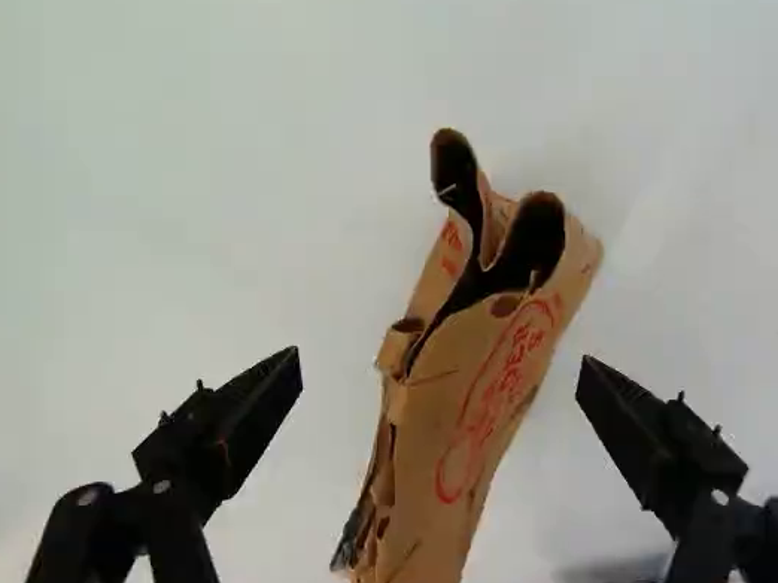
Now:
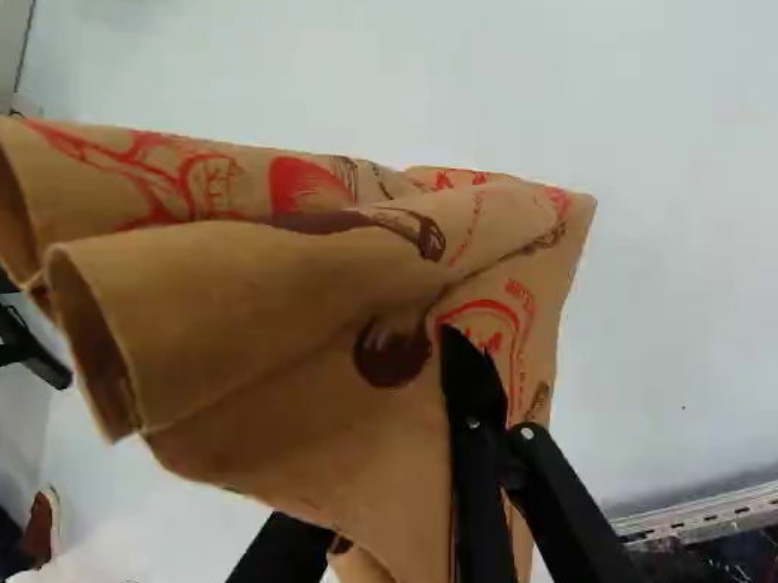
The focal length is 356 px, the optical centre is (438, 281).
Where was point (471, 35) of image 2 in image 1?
out of view
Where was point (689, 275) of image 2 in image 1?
[727, 265]
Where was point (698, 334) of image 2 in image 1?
[731, 349]
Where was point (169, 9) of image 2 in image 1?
out of view
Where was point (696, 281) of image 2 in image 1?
[737, 274]
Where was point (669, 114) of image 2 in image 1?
[719, 8]
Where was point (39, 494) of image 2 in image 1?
out of view
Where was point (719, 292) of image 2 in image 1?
[766, 291]
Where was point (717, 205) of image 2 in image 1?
out of view
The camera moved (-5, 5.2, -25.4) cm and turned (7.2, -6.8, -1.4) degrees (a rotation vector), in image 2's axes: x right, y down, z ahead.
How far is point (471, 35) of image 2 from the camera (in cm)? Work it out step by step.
Same point in image 1: out of view, so can't triangulate
Estimated depth: about 73.2 cm
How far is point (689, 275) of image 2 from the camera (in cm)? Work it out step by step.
Same point in image 1: (727, 265)
Lens distortion: small
Without the rotation = (727, 265) rotated by (-7.2, 6.8, 1.4) degrees = (806, 319)
Parallax in x = 806 - 689 = 117 px
Pixels from centre = 806 - 438 = 368 px
Depth = (focal length * move right - pixels from centre * move ahead) / parallax = (356 * (-5) - 368 * (-25.4)) / 117 = (-1780 - (-9347.2)) / 117 = 7567.2 / 117 = 64.7 cm
